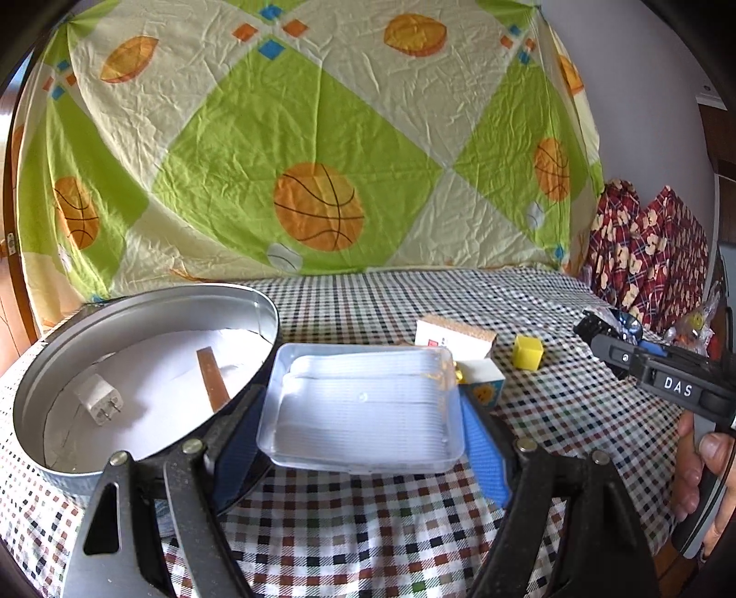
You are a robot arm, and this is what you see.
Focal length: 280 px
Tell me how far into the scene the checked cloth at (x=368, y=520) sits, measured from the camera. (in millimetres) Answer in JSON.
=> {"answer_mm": 128}
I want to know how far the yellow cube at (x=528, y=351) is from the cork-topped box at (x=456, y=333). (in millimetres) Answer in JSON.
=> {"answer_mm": 88}
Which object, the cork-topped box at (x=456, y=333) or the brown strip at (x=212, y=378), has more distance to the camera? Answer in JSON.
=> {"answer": "cork-topped box"}
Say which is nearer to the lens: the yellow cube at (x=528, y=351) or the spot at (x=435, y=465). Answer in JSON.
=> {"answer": "spot at (x=435, y=465)"}
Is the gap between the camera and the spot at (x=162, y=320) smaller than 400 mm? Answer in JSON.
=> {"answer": true}
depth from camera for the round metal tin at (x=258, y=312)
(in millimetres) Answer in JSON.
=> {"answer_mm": 275}
